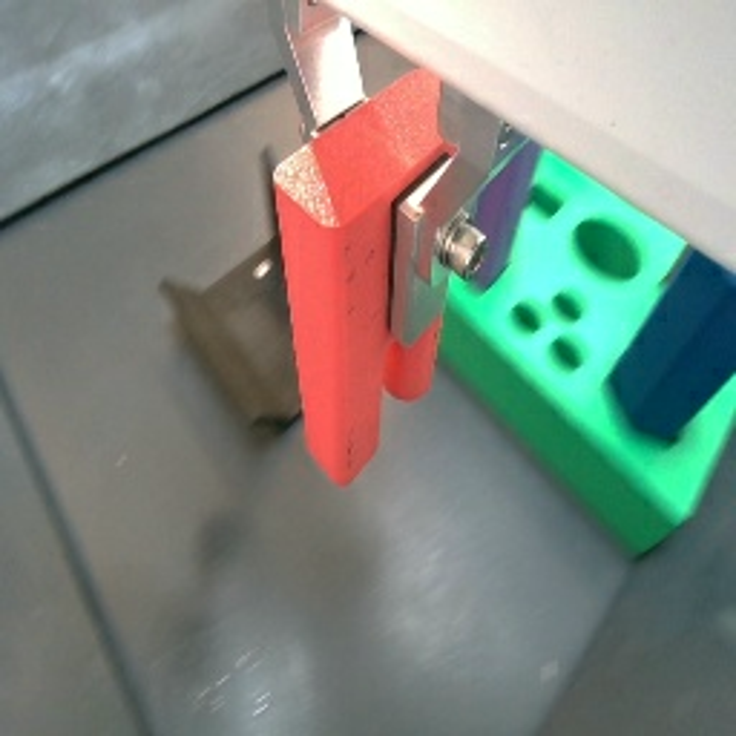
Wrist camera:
**Need depth of pixel (467, 372) from the camera. Give it in inches. A rough figure will do. Number only.**
13

**how far is pixel (556, 631) from pixel (711, 424) in real life
Give it in inches. A rough figure will do. Number only.**
5

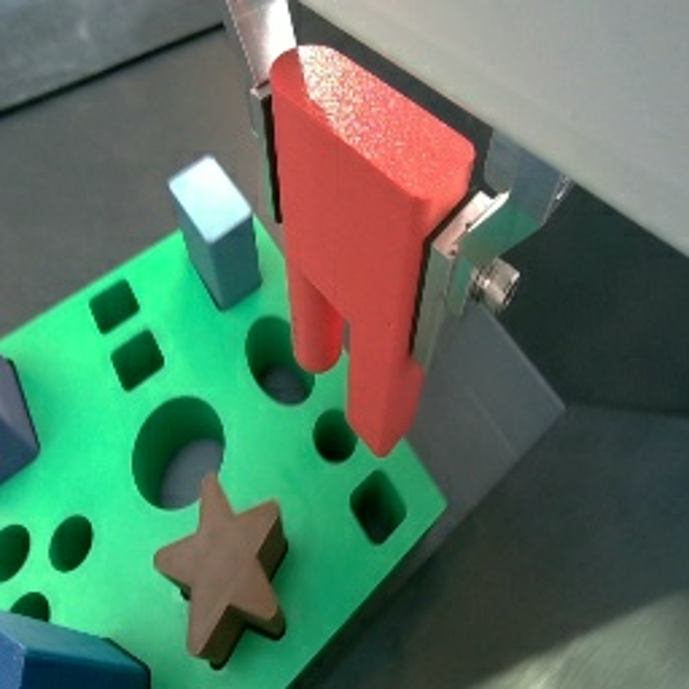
**Need depth of pixel (684, 265) from the camera. Give it in inches. A rough figure will do. Number only.**
9

**how far is pixel (294, 571) from pixel (79, 232) in real life
Give it in inches. A rough figure will do. Number only.**
12

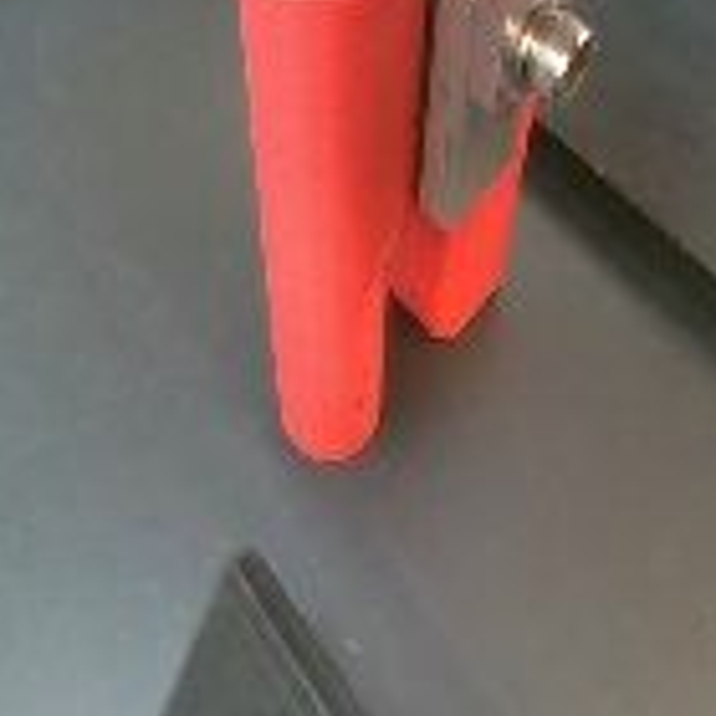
**Need depth of pixel (473, 17) from the camera. Give it in inches. A rough figure will do. Number only.**
5

**how far is pixel (89, 253) from pixel (396, 682) in real life
Give it in inches. A rough figure will do. Number only.**
5

